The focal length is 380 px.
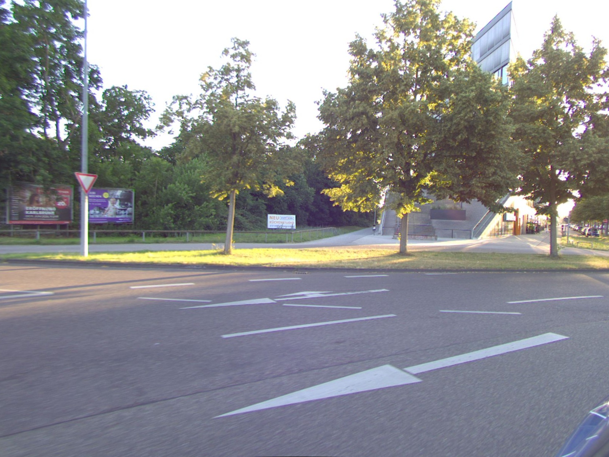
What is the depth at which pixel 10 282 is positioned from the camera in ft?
28.3

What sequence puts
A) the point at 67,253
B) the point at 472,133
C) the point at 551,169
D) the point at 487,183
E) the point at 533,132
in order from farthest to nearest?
the point at 551,169
the point at 533,132
the point at 487,183
the point at 472,133
the point at 67,253

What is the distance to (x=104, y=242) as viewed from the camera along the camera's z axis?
66.2 ft

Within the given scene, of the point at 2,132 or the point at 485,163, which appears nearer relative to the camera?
the point at 485,163

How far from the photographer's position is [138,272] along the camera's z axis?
10.7 meters

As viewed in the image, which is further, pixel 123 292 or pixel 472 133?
pixel 472 133

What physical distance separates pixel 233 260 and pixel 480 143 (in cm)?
1073

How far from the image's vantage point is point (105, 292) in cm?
760

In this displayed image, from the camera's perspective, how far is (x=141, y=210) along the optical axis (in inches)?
1143

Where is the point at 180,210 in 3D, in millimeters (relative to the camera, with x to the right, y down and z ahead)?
(-9909, -1424, 30003)

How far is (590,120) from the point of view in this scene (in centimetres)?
1900

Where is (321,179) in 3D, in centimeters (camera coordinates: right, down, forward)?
(282, -814, 6565)

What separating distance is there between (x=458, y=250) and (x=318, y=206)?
4455 centimetres

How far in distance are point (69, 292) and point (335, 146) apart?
13.4 metres

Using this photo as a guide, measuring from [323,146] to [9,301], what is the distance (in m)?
15.3

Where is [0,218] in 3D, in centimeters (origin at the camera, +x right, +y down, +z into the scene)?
(-1905, -61, 2335)

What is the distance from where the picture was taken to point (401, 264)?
1337cm

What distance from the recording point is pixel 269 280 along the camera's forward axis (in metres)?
9.74

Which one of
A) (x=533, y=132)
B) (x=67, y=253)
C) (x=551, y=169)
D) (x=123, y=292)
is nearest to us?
(x=123, y=292)

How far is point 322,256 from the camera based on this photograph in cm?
1696

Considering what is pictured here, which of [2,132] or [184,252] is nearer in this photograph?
[184,252]

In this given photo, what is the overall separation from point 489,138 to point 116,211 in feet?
84.1

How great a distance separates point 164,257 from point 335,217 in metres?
61.2
